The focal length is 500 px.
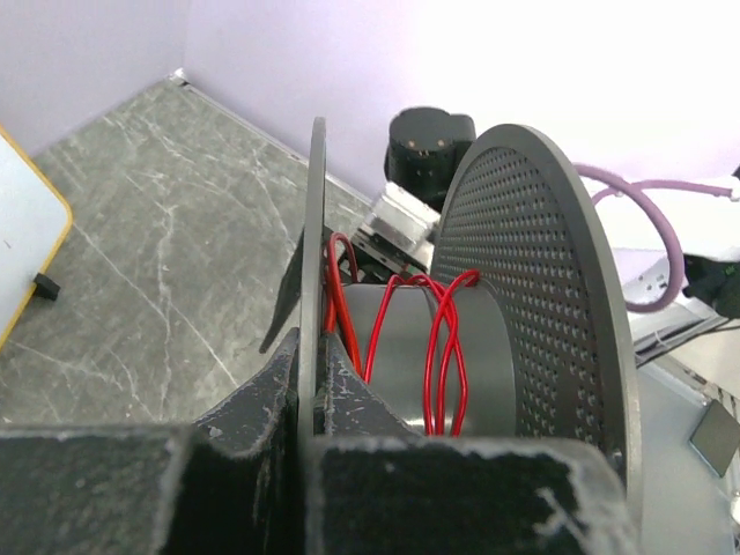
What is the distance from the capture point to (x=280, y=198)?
0.83 meters

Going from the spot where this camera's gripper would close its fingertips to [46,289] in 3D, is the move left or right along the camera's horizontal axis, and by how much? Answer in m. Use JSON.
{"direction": "left", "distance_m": 0.367}

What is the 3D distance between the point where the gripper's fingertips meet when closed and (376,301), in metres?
0.03

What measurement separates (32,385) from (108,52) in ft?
1.64

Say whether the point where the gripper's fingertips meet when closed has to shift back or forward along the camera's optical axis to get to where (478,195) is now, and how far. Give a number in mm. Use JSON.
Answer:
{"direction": "forward", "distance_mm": 48}

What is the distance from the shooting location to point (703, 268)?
50.0cm

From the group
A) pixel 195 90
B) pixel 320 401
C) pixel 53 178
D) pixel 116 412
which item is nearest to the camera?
pixel 320 401

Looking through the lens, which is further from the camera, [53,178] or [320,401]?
[53,178]

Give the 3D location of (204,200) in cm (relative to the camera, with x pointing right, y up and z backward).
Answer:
(-26.0, 12.0, -76.5)

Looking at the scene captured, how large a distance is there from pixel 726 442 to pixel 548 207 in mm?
1040

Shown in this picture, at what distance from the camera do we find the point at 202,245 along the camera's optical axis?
0.72 metres

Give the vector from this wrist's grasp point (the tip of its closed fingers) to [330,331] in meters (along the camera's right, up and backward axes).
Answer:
(0.004, 0.002, -0.001)

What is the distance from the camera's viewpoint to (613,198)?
1.451ft

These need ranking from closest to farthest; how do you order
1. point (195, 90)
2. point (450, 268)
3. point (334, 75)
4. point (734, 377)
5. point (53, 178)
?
point (450, 268) < point (53, 178) < point (334, 75) < point (195, 90) < point (734, 377)

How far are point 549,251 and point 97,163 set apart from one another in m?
0.76

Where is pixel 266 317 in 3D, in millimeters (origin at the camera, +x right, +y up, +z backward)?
(-146, -56, -694)

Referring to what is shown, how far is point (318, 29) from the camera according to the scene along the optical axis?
79.4 cm

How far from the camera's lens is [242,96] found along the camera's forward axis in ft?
3.04

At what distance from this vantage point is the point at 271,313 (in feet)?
2.30

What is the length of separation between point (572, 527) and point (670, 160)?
0.85 metres

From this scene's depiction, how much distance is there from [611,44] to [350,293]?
671mm

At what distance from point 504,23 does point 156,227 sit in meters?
0.57

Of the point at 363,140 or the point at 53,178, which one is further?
the point at 363,140

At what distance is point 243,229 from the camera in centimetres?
76.3

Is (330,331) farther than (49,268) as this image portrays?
No

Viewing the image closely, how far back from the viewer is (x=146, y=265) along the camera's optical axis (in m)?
0.66

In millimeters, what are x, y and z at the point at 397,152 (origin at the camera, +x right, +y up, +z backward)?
(20, 98, -392)
